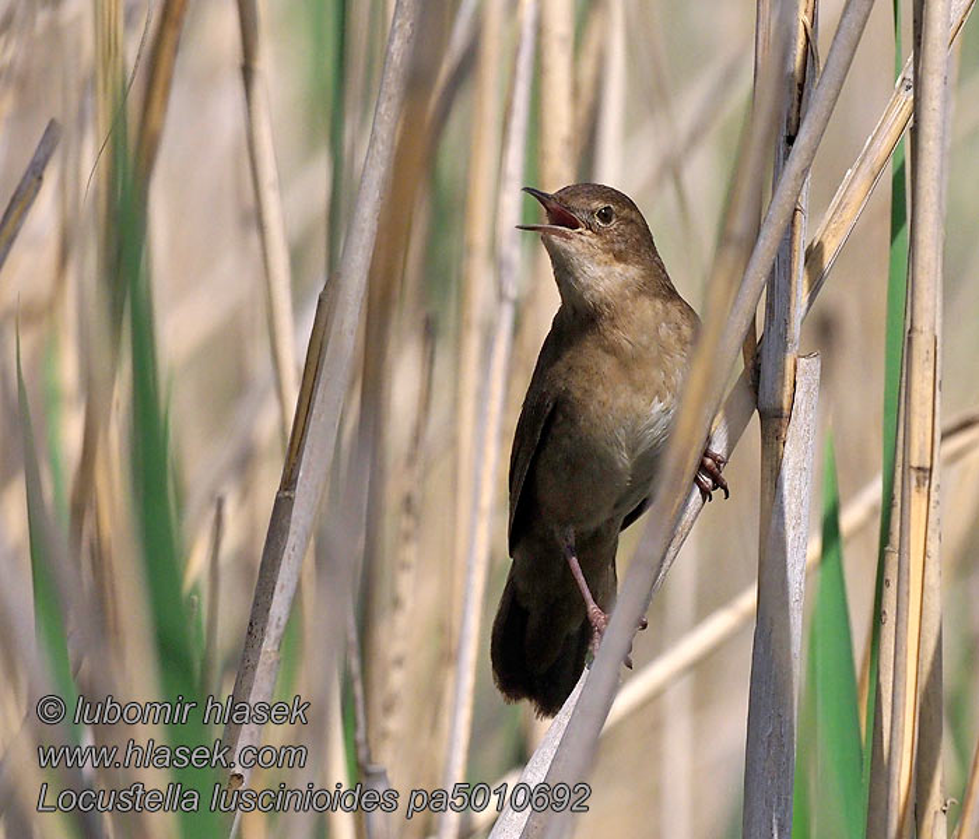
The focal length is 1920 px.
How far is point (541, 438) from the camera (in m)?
0.489
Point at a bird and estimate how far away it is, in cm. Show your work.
Location: (586, 439)
Endpoints: (540, 716), (628, 200)
Apparent size = sqrt((628 - 540)**2 + (716 - 200)**2) = 523 px
Real size ~ 13.0 cm
Distance = focal length * real size / apparent size = 1920 * 13.0 / 523 = 47.7 cm
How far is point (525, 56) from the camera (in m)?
0.442
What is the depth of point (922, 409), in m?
0.357
